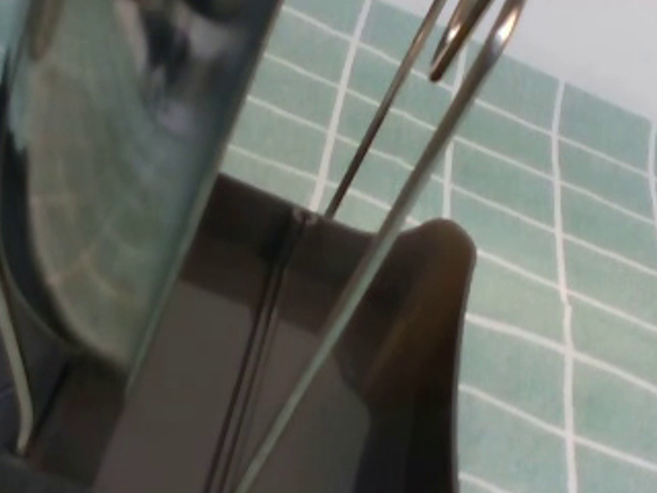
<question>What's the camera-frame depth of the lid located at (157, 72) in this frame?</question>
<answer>Around 0.191 metres.</answer>
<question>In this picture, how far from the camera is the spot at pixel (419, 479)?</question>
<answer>I'd say 0.328 metres.</answer>
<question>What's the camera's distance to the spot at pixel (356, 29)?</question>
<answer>Estimated at 0.552 metres.</answer>
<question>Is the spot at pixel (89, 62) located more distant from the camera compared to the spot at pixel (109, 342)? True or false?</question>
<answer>False.</answer>
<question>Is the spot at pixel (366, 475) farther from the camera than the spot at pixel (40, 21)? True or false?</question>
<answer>True.</answer>
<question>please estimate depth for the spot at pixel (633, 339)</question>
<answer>That's 0.450 metres.</answer>
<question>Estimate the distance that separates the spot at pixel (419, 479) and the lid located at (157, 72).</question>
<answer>0.170 metres</answer>
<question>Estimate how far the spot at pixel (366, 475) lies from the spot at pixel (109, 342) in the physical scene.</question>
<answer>~0.132 metres</answer>
